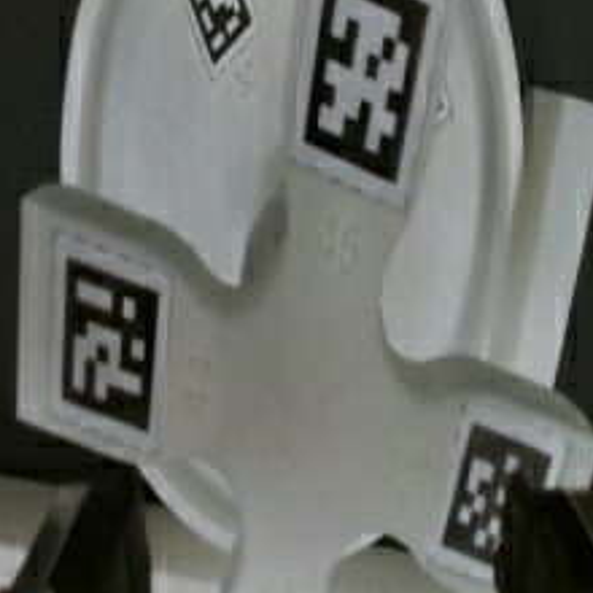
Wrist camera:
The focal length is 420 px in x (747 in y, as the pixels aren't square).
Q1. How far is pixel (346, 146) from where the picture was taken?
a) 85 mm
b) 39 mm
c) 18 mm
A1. a

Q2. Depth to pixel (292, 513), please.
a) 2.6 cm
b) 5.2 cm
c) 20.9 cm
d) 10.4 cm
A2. d

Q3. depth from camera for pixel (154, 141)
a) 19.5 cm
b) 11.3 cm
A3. a

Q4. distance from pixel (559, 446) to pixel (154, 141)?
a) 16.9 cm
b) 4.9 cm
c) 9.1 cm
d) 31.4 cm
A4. a

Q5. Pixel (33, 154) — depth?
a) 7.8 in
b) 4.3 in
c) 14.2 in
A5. a

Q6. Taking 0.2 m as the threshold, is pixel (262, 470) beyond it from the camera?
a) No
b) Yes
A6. a

